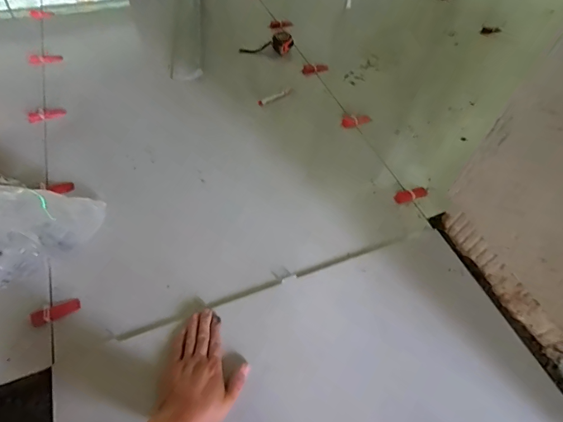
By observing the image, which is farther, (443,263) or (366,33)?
(366,33)

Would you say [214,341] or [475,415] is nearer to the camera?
[214,341]

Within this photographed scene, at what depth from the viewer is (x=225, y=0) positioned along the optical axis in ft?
4.06

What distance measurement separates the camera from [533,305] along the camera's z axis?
0.58 m

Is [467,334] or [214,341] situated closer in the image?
[214,341]

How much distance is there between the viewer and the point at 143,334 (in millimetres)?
563

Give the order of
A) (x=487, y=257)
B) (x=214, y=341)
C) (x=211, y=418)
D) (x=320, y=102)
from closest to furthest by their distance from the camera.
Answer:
(x=211, y=418) → (x=214, y=341) → (x=487, y=257) → (x=320, y=102)

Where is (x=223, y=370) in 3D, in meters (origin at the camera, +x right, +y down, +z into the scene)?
(-0.089, 0.245, 0.523)

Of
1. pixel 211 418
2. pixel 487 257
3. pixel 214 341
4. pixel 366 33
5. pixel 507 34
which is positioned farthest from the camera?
pixel 366 33

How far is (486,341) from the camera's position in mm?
671

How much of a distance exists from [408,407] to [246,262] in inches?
18.02

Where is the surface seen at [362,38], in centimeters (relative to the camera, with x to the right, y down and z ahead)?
(46.0, -98.2, 194.7)

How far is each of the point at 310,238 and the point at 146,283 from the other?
39.6cm

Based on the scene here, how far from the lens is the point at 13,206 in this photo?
563 millimetres

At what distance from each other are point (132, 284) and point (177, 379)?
268 millimetres

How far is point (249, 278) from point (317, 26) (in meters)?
1.58

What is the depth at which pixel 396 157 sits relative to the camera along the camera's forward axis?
867mm

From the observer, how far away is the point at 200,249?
2.602 ft

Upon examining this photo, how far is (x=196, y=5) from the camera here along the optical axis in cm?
119.7

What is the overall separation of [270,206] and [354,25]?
4.969ft

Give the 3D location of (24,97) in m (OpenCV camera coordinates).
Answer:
(-0.982, -0.435, 1.307)

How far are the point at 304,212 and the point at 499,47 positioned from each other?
1.05 meters

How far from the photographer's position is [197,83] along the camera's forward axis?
0.97 metres
